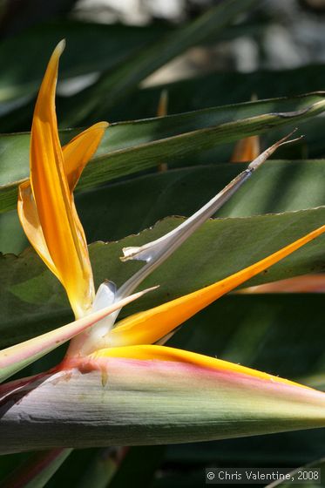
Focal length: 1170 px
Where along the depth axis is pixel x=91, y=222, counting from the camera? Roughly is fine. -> About 54 cm
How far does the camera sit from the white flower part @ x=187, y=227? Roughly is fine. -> About 42 cm
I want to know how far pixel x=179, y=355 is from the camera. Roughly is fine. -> About 40 cm
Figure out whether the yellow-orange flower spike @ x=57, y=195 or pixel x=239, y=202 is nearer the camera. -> The yellow-orange flower spike @ x=57, y=195
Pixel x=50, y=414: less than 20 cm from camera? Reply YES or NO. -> NO
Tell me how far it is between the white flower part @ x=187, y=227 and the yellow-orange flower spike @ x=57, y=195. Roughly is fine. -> About 5 cm
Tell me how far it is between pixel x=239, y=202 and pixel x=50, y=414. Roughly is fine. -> About 17 cm
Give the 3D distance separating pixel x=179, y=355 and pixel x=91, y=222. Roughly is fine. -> About 15 cm
